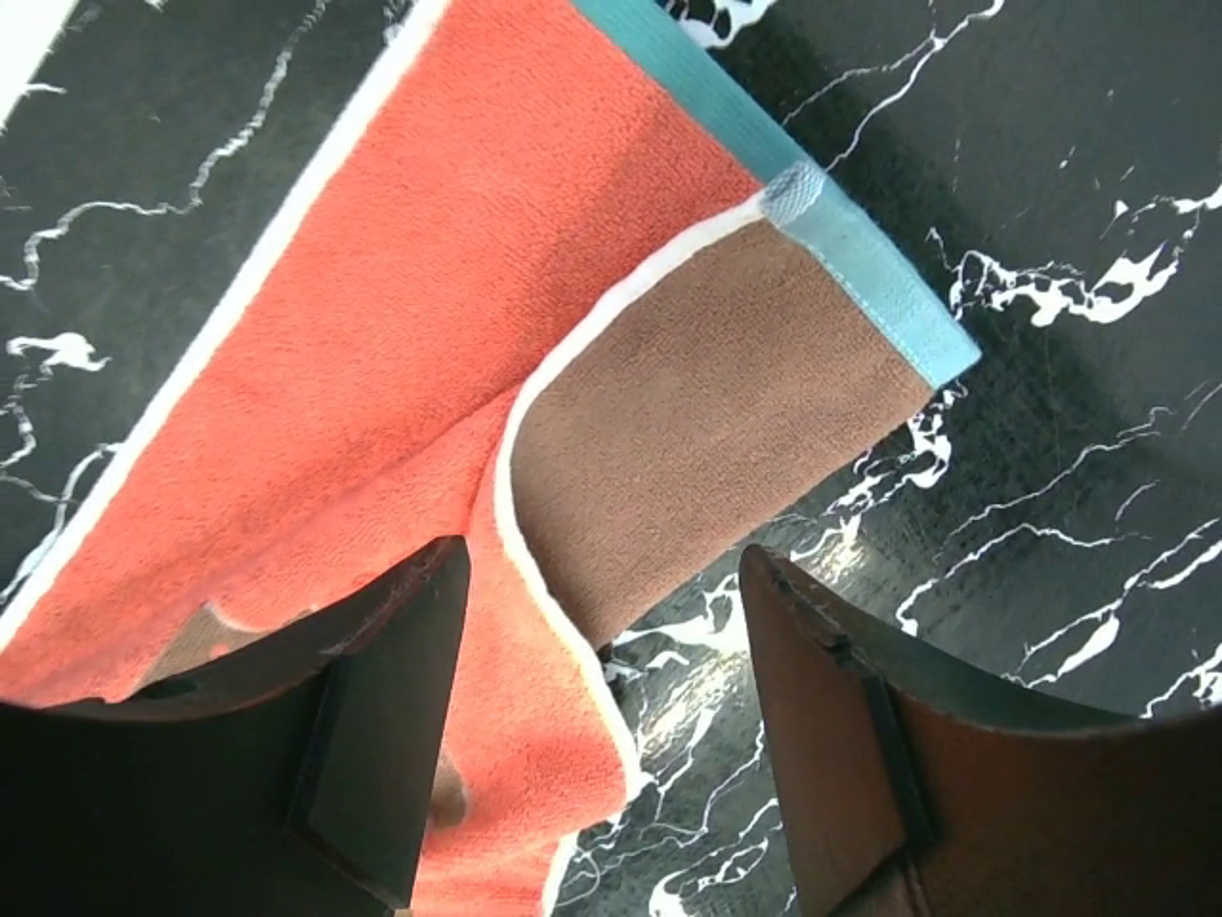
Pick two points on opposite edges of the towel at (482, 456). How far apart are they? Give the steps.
Physical span ≈ 14.5 cm
Edge pixels: (233, 285), (667, 584)
Span in the image = √((667 − 233)² + (584 − 285)²) = 527 px
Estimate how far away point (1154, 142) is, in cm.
19.7
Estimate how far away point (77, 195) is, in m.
0.183
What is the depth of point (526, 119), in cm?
18.2
